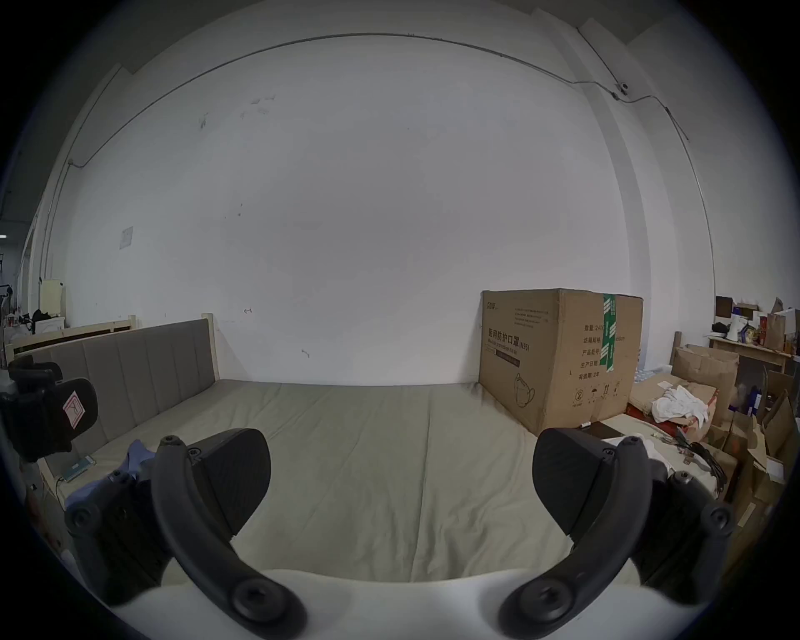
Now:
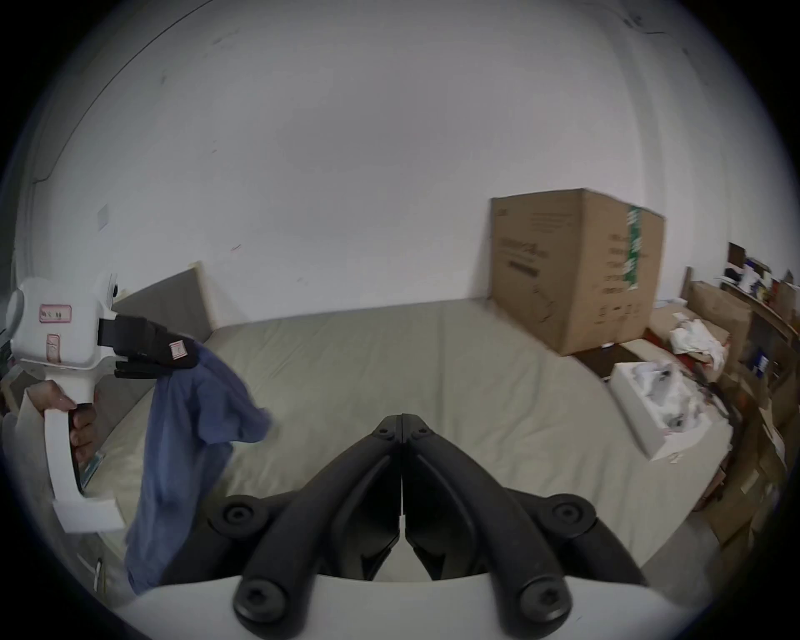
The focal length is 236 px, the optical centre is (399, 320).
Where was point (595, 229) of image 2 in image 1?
[571, 323]
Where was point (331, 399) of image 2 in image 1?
[325, 466]
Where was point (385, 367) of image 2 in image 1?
[375, 443]
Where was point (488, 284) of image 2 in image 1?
[478, 370]
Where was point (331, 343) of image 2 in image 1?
[327, 415]
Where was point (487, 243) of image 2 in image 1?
[478, 332]
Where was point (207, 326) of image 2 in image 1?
[211, 375]
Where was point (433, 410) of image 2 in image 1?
[416, 483]
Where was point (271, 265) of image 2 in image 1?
[278, 333]
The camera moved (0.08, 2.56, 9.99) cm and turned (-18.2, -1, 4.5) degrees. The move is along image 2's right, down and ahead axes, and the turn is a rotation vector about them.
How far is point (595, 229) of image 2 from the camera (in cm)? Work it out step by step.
Same point in image 1: (571, 323)
Lens distortion: too large to triangulate
Depth: about 47.1 cm
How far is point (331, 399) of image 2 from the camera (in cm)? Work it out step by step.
Same point in image 1: (325, 466)
Lens distortion: too large to triangulate
Depth: about 54.6 cm
